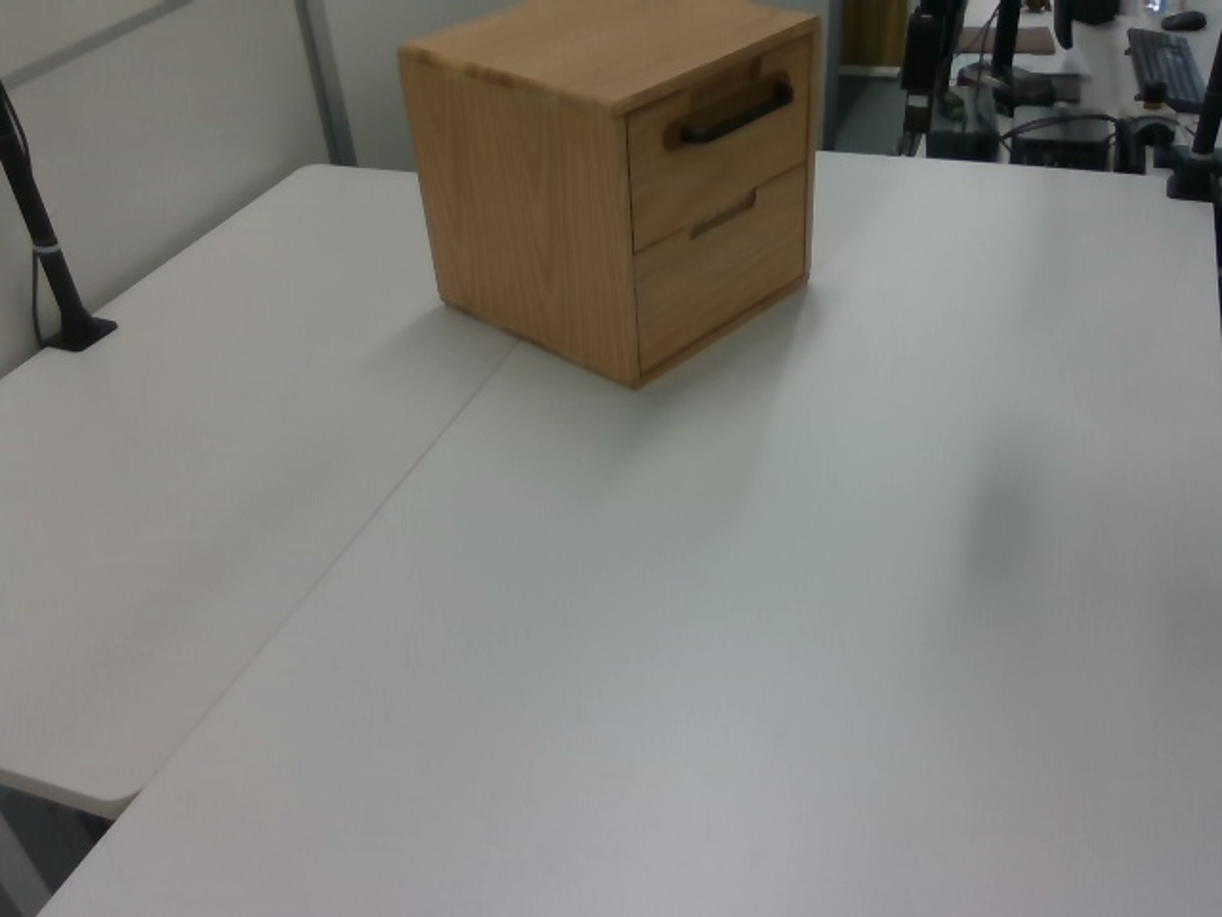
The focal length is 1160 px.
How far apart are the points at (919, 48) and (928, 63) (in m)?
0.014
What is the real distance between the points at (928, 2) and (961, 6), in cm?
5.2
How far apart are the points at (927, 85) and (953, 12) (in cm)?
7.0
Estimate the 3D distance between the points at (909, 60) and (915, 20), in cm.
3.1
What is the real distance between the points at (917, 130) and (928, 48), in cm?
8.2
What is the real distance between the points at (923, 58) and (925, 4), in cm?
4.6
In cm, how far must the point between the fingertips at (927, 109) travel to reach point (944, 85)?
4.4
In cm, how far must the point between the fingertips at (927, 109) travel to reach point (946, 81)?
4.5
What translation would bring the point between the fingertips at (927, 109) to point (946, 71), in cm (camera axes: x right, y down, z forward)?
2.2, -3.9, 1.6
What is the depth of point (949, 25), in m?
0.960
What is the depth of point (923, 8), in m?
0.945
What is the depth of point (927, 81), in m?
0.945
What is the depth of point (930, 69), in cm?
93.9
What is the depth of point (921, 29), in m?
0.927
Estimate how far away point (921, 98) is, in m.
0.973
